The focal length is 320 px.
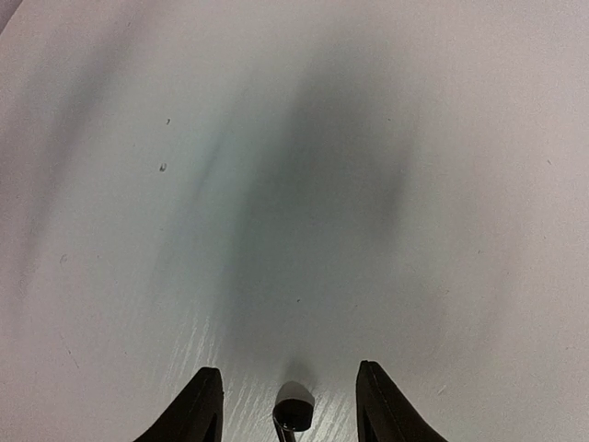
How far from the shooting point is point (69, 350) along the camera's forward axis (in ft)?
0.49

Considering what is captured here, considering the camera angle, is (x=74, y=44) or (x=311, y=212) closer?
(x=311, y=212)

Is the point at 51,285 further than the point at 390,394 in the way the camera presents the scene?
Yes

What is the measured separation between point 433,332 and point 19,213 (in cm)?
26.8

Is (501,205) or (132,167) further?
(132,167)

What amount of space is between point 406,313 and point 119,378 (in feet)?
0.50

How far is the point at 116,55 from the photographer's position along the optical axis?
173 mm

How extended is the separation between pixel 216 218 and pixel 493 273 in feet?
0.43

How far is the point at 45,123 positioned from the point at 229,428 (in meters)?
0.23

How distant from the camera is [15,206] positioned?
173mm

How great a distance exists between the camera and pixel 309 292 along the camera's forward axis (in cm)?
13.5

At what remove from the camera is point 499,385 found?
115 mm

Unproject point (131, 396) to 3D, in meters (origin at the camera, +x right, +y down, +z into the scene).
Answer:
(-0.086, 0.096, 0.141)

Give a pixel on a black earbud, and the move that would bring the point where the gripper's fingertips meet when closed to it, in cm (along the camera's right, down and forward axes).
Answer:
[294,407], offset (0.4, 3.1, 3.2)

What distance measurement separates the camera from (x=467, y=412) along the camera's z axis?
116mm

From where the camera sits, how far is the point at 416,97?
0.456 ft

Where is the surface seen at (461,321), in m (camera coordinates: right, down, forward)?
(0.078, 0.045, 0.123)

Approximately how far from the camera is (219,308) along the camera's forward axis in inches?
5.53
